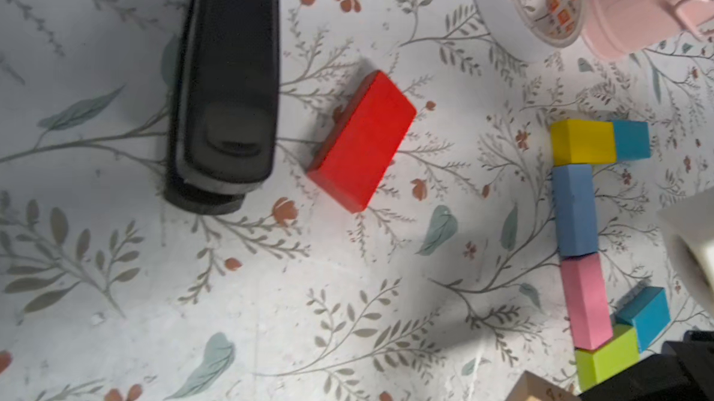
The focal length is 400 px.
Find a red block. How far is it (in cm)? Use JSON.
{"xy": [356, 154], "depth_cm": 18.5}
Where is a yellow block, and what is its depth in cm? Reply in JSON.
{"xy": [580, 141], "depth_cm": 28.9}
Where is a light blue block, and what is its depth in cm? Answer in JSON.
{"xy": [572, 179], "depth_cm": 28.1}
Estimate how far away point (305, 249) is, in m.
0.184
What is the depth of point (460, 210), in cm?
23.9
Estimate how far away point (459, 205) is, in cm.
23.9
